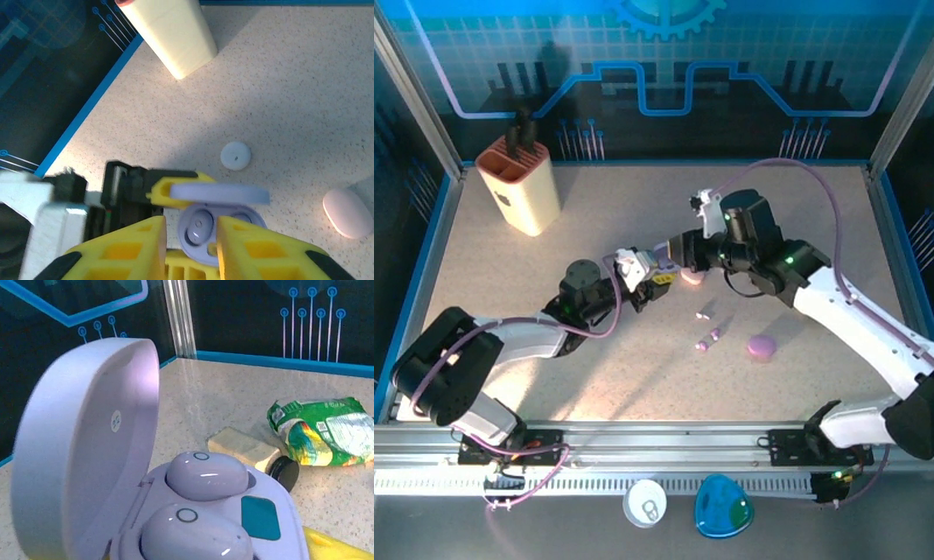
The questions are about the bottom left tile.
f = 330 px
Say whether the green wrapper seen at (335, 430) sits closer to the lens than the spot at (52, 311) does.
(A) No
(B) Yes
B
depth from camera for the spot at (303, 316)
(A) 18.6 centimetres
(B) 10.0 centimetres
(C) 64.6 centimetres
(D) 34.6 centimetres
C
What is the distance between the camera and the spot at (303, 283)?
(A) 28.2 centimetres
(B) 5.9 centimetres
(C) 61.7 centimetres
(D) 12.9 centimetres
C
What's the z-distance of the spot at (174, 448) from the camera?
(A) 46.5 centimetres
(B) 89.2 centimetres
A
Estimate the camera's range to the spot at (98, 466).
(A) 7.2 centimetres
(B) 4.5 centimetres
A
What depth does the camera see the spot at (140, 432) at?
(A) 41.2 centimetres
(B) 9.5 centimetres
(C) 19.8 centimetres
B
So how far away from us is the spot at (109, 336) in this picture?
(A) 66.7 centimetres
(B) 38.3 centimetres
A
